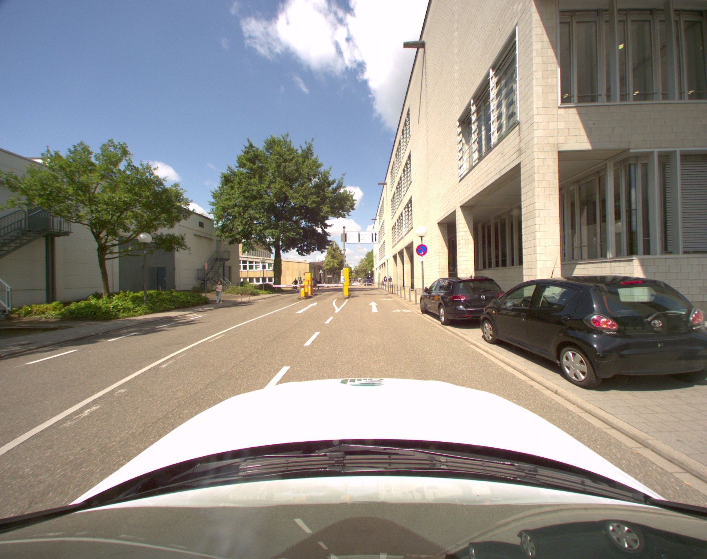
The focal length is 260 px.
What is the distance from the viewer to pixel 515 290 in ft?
17.3

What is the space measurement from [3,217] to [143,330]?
38.0ft

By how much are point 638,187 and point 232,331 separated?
1271cm

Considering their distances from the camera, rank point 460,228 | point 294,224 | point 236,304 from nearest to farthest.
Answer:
point 460,228, point 236,304, point 294,224

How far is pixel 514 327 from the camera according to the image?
4.91 m

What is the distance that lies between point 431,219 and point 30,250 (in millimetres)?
22605

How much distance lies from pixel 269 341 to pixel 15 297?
16.3 m

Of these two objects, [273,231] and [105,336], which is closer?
[105,336]

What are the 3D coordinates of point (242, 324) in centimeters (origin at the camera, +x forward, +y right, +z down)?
(916, -401, 160)

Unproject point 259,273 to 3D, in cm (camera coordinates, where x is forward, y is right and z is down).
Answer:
(5040, -1891, -79)

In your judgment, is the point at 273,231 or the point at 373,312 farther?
the point at 273,231

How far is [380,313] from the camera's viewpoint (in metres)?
11.6

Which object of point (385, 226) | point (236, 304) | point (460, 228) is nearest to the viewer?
point (460, 228)

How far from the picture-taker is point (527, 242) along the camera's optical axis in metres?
7.69

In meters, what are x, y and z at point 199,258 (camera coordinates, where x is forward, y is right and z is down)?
(28.68, -17.21, -2.13)

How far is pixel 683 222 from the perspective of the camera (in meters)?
7.61

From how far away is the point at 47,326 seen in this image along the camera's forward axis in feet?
31.2

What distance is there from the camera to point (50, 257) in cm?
1411

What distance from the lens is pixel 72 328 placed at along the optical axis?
9248 millimetres

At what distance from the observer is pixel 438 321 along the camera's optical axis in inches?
354

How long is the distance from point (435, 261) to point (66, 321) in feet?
59.2

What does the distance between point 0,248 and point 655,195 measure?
1014 inches

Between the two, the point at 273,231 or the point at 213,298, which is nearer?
the point at 213,298
